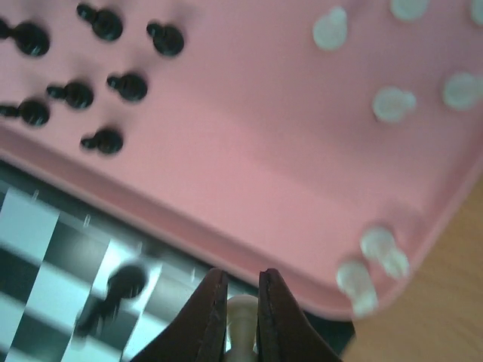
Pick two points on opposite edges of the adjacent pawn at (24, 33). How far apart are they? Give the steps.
Physical span ≈ 1.5 cm
Edge pixels: (17, 47), (30, 22)
Span in the image = √((30 - 17)² + (47 - 22)²) = 28 px
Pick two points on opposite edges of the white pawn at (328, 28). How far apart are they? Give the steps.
Physical span ≈ 1.7 cm
Edge pixels: (312, 29), (346, 28)
Span in the image = √((346 - 312)² + (29 - 28)²) = 34 px
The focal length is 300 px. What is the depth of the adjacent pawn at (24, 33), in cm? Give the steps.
Distance = focal length · physical span / span in the image = 300 · 1.5 / 28 = 16.1 cm
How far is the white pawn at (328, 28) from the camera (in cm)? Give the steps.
Distance = focal length · physical span / span in the image = 300 · 1.7 / 34 = 15.0 cm
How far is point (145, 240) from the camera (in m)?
0.158
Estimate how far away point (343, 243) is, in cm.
16.3
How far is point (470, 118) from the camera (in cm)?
14.7
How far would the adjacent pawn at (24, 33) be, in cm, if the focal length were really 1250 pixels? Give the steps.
Distance = focal length · physical span / span in the image = 1250 · 1.5 / 28 = 67.0 cm
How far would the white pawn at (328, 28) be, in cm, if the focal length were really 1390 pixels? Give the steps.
Distance = focal length · physical span / span in the image = 1390 · 1.7 / 34 = 69.5 cm
